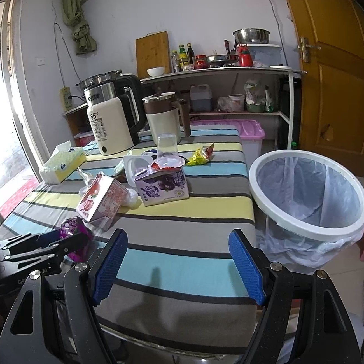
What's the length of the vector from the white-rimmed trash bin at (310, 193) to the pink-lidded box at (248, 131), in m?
about 0.728 metres
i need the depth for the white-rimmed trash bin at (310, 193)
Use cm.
about 33.8 centimetres
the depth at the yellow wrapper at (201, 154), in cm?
about 32.7 centimetres
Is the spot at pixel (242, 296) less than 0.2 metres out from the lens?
yes
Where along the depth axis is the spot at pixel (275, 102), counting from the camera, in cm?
about 111.2 centimetres
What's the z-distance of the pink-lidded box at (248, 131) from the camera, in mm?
about 977 millimetres
